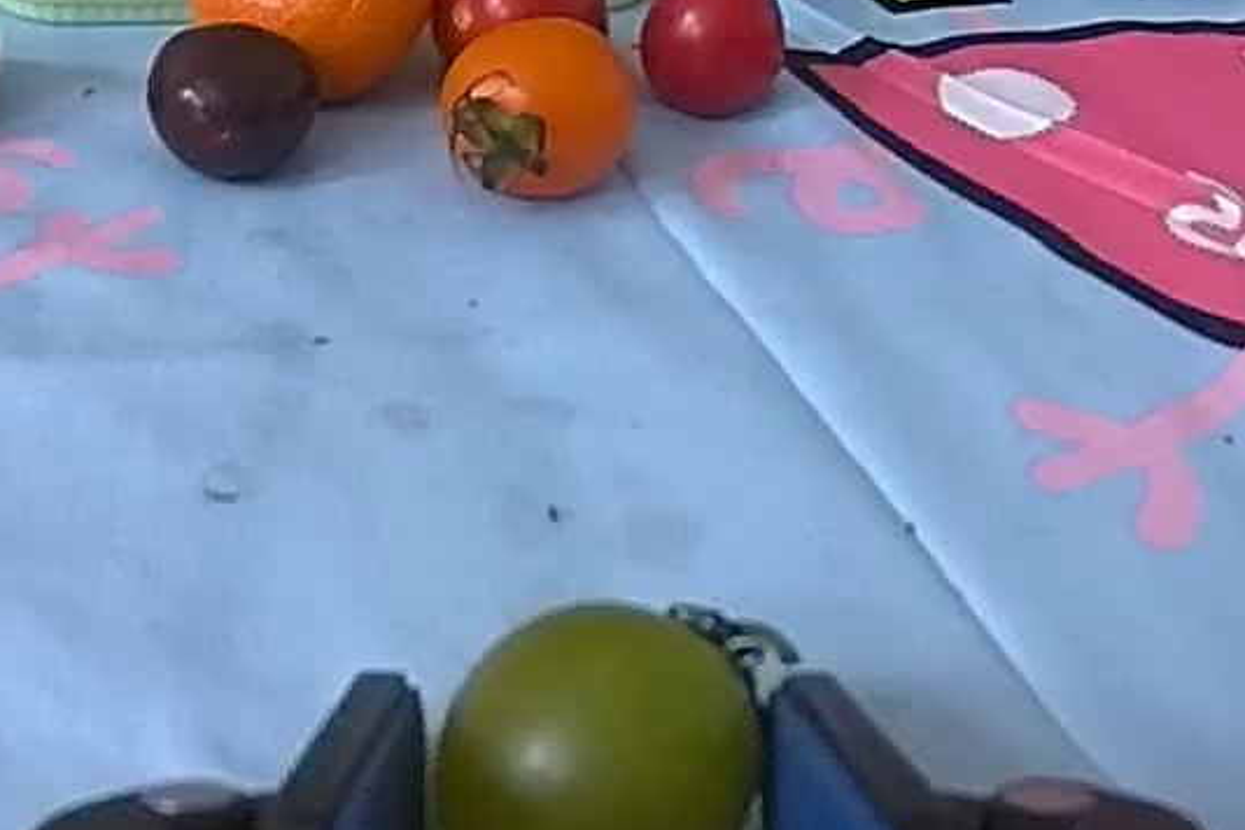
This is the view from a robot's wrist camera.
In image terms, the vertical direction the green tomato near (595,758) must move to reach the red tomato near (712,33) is up.
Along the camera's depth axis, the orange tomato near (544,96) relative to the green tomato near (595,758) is farther.
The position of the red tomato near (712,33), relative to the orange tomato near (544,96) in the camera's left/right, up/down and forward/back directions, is 2.7 cm right, 1.5 cm up and 3.6 cm forward.
